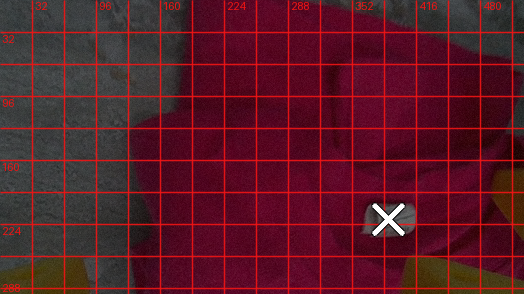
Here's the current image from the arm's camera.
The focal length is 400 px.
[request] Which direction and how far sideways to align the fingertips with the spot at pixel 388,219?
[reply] Close to 7.1 cm right.
